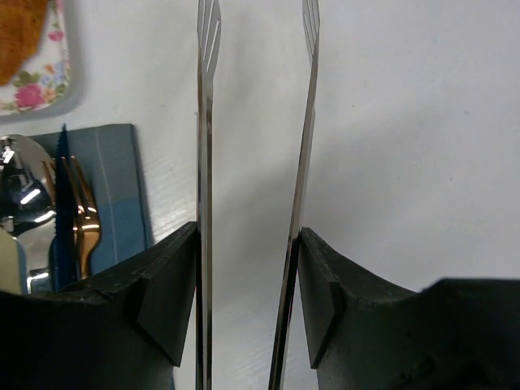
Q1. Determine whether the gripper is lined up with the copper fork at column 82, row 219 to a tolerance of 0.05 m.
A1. no

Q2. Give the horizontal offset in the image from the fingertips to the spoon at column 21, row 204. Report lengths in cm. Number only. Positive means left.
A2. 13

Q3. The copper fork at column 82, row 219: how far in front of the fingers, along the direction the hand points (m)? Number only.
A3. 0.03

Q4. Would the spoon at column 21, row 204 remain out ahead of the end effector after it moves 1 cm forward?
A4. yes

